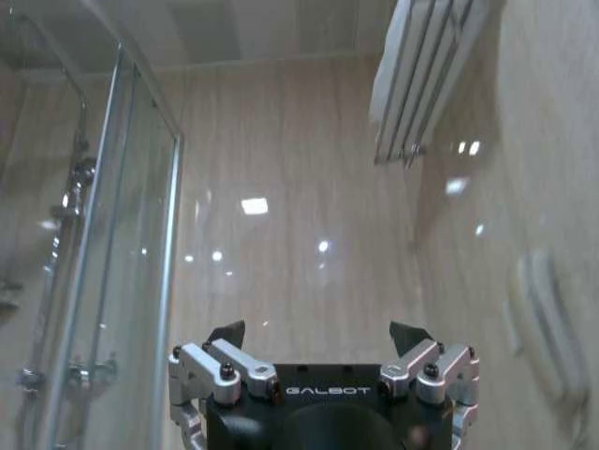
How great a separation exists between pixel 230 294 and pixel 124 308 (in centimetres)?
31.6

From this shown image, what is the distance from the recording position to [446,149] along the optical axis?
816mm

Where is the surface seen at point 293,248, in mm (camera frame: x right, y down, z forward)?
(-32, 48, 1070)

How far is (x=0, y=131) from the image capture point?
1.190 meters

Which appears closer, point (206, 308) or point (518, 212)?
point (518, 212)

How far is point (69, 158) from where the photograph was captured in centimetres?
120.3

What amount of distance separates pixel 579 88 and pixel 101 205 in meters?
0.983

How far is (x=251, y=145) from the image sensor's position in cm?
120.1

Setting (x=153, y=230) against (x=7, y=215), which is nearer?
(x=153, y=230)

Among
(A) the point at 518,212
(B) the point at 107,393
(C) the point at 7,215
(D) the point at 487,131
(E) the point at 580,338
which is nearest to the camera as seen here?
(E) the point at 580,338

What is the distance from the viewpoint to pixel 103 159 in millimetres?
785

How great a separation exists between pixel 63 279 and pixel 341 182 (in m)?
1.036

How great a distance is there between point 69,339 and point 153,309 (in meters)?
0.316

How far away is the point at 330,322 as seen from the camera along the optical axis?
98.1 cm

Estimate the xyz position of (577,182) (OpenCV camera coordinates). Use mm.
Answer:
(411, -54, 452)

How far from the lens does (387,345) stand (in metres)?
0.947

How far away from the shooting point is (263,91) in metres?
1.276

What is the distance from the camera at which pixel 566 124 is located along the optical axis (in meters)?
0.466

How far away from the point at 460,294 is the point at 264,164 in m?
0.751

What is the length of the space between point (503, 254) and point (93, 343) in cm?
92.5

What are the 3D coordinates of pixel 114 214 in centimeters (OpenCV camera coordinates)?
(-49.8, -3.3, 80.2)

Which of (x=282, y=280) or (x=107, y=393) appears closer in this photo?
(x=107, y=393)

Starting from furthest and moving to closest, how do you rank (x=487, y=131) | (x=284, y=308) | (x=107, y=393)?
(x=284, y=308) > (x=107, y=393) > (x=487, y=131)
